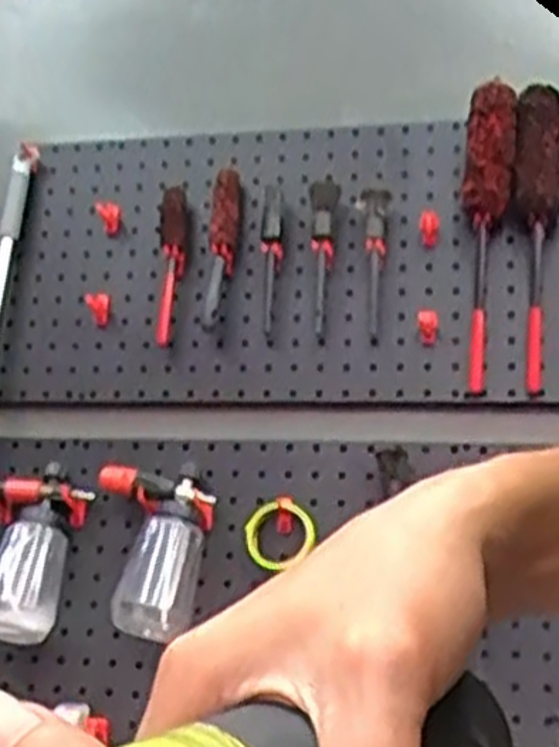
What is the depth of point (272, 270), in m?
1.484
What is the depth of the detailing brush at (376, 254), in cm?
145.4
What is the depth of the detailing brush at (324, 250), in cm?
147.4
